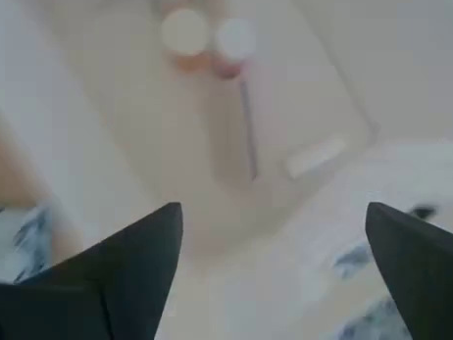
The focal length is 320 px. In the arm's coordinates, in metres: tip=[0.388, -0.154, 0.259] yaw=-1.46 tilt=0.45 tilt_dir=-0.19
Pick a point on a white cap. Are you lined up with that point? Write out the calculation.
White cap: at (184, 24)
Where the gripper would land: (215, 193)
Offset right in the picture ≈ -0.037 m
Offset up in the picture ≈ 0.168 m
Picture right, in the arm's axes = (cos(yaw), sin(yaw)) = (cos(-1.46), sin(-1.46)) = (0.111, -0.994)
Picture up, in the arm's axes = (-sin(yaw), cos(yaw)) = (0.994, 0.111)
Move = offset right × picture right + offset up × picture up = -0.037 × (0.111, -0.994) + 0.168 × (0.994, 0.111) = (0.163, 0.055) m
New position = tip + move = (0.388, -0.154) + (0.163, 0.055) = (0.551, -0.099) m
Distance to move = √(0.163² + 0.055²) = 0.172 m
Lined up (within 0.02 m)? 0.172 ≥ 0.02, so no
